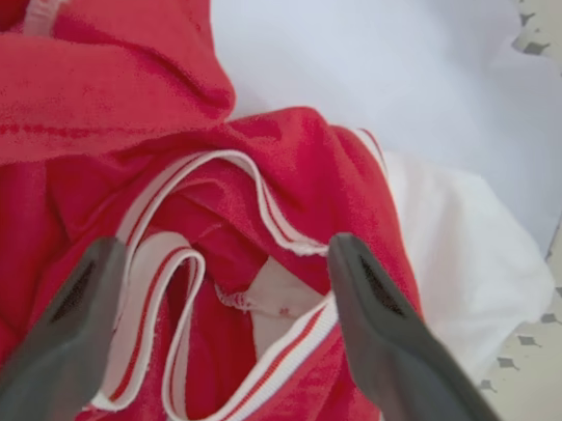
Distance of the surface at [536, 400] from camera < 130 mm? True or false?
false

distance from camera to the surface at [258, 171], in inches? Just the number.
6.2

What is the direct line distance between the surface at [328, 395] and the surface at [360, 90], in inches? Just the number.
5.1

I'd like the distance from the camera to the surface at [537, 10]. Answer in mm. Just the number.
195

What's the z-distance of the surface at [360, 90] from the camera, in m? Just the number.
0.225

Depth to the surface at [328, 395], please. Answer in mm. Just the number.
160

